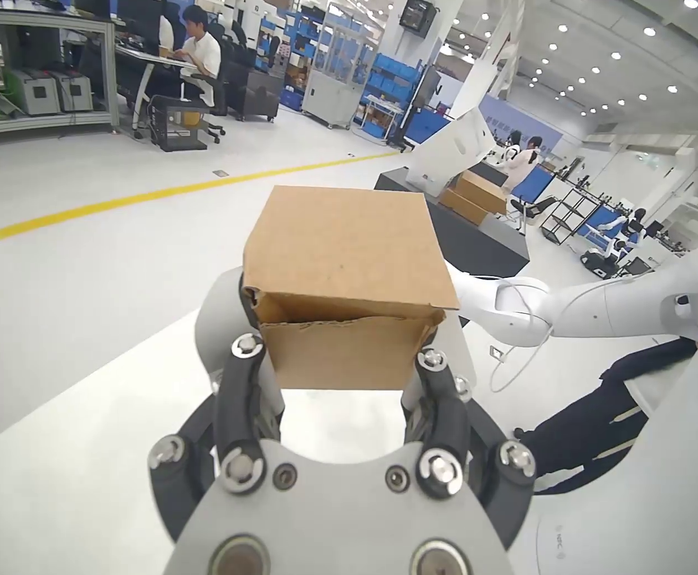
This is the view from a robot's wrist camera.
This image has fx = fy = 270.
camera distance: the carton @ (343, 245) less than the spot at (107, 228)? (Y/N)
Y.
camera distance: the spot at (486, 62) less than the spot at (52, 265)? (Y/N)
N.
camera distance: the spot at (348, 97) less than the spot at (196, 88)? (Y/N)
N.
camera distance: the spot at (564, 347) less than the spot at (419, 11)? (Y/N)
Y.
Work out how far the spot at (196, 88) is from the carton @ (343, 245). Round it. Answer in a sentence.
They're about 3.7 m apart.
